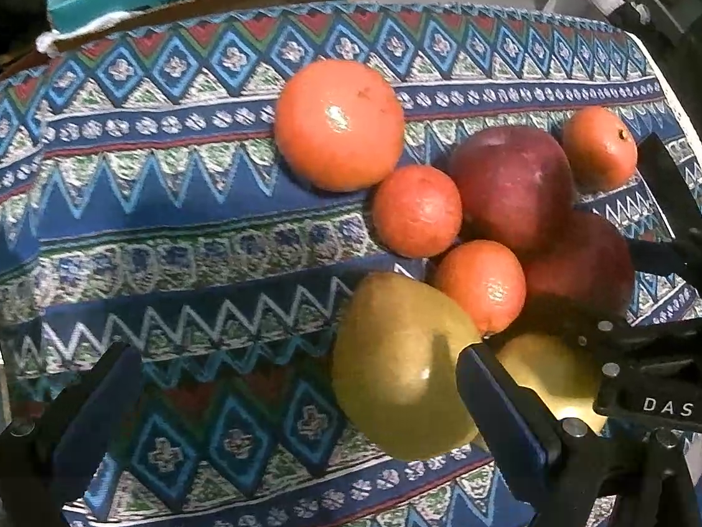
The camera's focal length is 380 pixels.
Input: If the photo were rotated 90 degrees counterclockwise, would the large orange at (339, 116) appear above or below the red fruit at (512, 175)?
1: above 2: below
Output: 2
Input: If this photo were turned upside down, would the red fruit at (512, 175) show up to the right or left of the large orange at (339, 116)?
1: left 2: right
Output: 1
